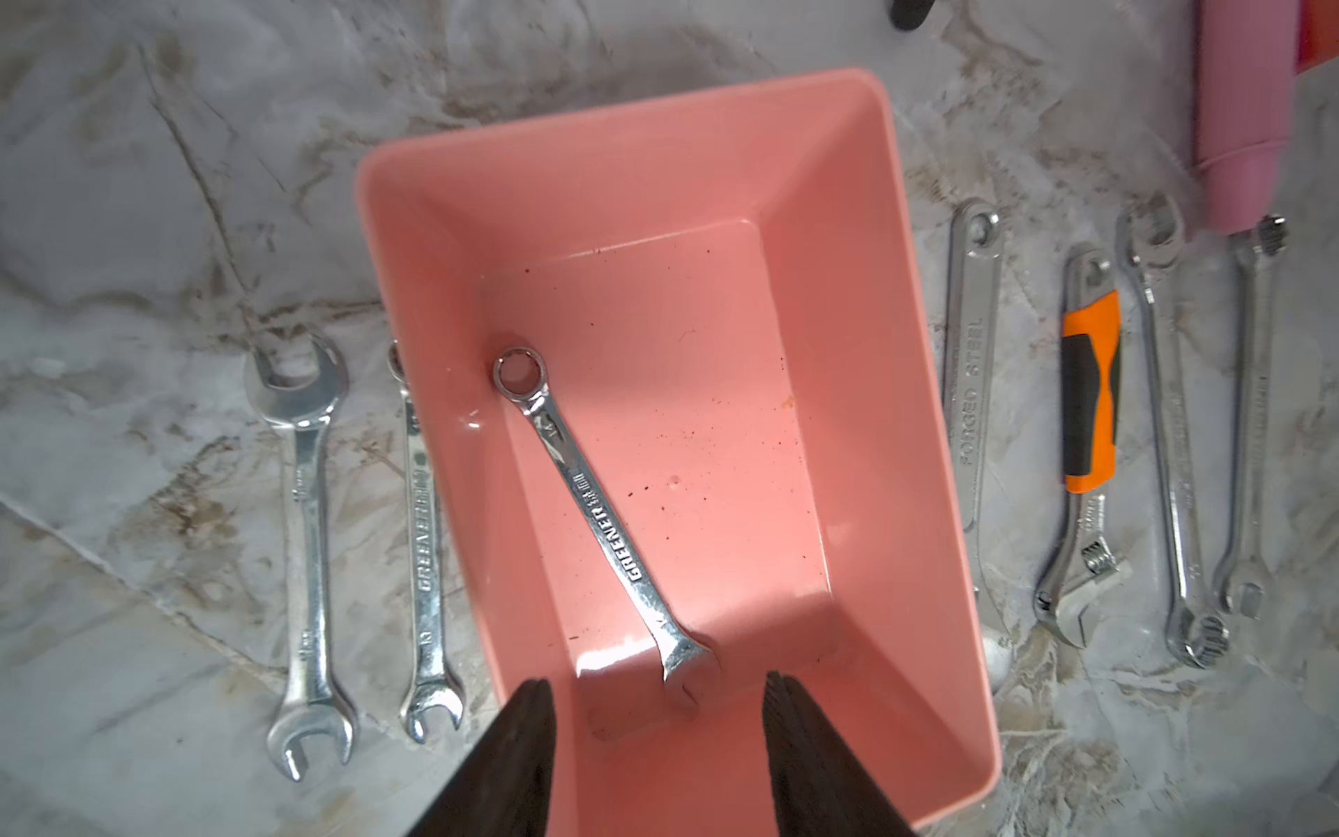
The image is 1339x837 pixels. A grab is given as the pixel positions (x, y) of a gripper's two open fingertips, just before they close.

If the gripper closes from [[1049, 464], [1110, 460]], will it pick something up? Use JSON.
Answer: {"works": true}

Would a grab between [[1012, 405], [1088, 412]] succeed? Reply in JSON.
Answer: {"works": false, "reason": "finger_hits_object"}

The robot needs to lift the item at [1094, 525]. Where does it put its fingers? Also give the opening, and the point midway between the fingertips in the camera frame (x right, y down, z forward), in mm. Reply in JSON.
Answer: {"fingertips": [[1031, 443], [1126, 453]], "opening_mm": 65, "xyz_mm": [232, 6, 261]}

